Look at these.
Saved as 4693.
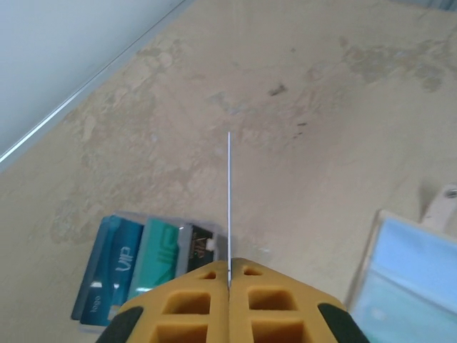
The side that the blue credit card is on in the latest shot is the left.
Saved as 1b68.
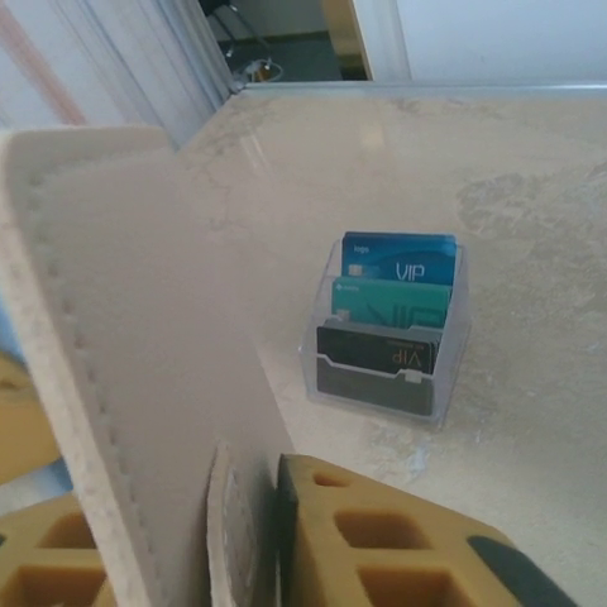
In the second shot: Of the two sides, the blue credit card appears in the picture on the right.
